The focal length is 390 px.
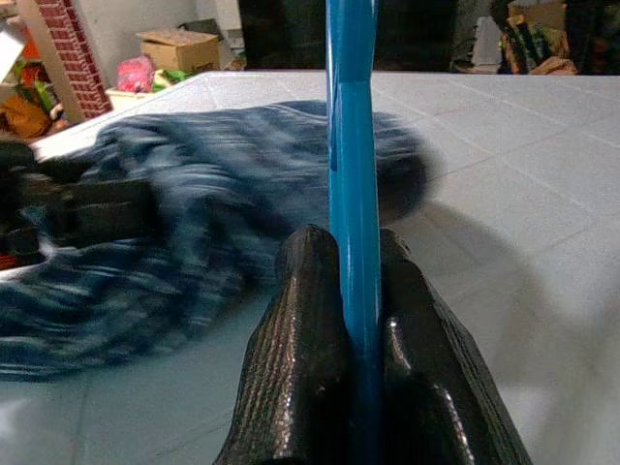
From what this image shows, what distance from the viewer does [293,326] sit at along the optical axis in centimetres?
6.0

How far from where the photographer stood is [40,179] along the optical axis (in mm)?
184

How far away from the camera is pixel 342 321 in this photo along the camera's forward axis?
6.5 cm

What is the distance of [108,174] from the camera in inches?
9.95

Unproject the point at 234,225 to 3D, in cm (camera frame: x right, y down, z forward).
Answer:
(-3.7, -0.3, 20.2)

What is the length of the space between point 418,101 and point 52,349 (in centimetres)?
46.7

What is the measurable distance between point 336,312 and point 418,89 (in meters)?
0.544

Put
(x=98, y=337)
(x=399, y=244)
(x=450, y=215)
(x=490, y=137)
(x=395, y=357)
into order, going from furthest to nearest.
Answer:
(x=490, y=137)
(x=450, y=215)
(x=98, y=337)
(x=399, y=244)
(x=395, y=357)

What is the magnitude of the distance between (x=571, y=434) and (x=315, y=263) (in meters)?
0.151

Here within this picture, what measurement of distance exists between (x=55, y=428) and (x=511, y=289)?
235 mm

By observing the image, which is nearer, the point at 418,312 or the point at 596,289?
the point at 418,312

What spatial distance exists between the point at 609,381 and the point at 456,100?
0.403m

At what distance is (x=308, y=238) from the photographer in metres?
0.080

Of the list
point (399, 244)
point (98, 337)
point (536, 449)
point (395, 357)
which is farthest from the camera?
point (98, 337)

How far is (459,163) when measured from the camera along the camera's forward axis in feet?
1.160

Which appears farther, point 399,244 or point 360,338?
point 399,244

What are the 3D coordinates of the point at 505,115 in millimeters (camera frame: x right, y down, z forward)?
(223, -130, 443)

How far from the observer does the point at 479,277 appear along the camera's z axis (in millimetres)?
231

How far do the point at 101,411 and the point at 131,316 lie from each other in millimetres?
45

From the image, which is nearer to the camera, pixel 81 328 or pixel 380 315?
pixel 380 315

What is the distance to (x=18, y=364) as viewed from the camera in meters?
0.194

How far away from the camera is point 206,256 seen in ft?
0.661

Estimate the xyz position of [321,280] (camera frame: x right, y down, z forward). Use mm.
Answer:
(2, 9, 69)
